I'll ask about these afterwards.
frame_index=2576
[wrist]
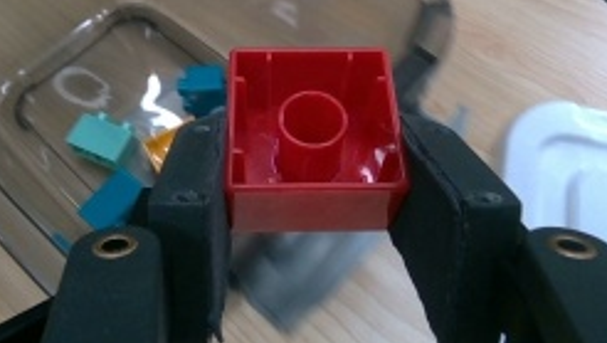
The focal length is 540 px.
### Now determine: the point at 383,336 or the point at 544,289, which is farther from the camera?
The point at 383,336.

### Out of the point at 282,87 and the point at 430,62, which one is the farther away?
The point at 430,62.

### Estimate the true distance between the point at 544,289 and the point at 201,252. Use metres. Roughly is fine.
Approx. 0.04 meters.

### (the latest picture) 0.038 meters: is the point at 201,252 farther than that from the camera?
Yes.

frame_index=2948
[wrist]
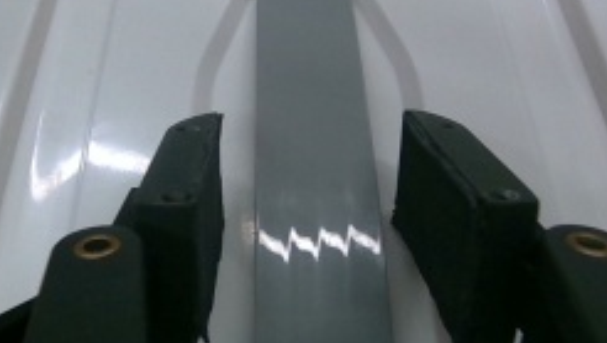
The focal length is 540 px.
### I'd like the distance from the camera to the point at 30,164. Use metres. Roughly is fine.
Approx. 0.12 meters.

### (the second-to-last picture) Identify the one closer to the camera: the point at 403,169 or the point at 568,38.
The point at 403,169.

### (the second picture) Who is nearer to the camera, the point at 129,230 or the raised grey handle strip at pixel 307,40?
The point at 129,230.

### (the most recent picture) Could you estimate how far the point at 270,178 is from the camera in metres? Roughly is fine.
Approx. 0.10 meters.

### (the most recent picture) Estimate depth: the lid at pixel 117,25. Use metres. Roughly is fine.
Approx. 0.14 meters.

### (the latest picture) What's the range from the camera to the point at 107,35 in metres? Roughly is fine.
Approx. 0.14 meters.

